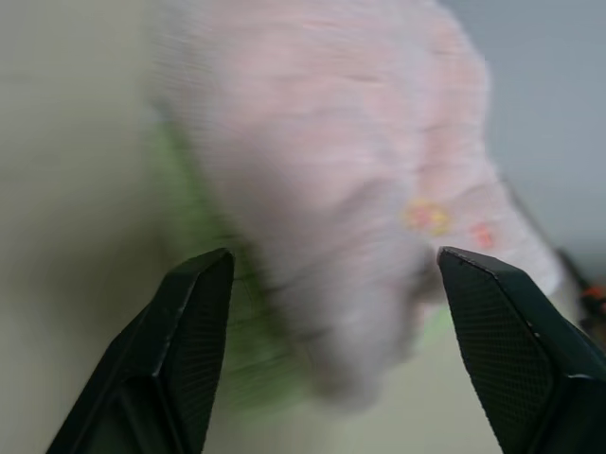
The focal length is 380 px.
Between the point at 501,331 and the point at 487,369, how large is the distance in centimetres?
1.0

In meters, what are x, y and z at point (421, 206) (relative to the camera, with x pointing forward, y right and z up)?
(0.118, 0.038, 0.007)

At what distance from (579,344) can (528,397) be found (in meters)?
0.012

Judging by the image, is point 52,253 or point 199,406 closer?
point 199,406

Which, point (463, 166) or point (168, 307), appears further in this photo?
point (463, 166)

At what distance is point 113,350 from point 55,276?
5.6 centimetres

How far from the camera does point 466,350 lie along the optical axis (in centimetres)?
8.5

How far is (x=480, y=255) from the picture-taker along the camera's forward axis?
0.090 meters

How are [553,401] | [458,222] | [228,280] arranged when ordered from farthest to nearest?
[458,222], [228,280], [553,401]

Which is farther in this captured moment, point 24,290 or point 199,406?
point 24,290

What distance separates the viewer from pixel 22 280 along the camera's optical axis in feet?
0.318

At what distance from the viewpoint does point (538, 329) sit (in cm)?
6.3

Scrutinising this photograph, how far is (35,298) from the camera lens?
0.096m

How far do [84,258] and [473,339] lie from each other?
10.6cm

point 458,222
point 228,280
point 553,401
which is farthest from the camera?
point 458,222

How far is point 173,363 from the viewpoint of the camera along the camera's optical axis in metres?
0.060

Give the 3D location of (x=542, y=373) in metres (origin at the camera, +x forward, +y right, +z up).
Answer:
(0.060, 0.039, -0.024)

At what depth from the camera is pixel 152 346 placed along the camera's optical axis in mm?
60

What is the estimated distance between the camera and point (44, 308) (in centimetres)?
9.6

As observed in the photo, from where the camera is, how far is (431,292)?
9.6 cm

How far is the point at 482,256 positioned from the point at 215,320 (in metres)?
0.065

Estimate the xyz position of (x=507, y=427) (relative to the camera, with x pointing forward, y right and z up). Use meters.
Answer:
(0.069, 0.038, -0.037)
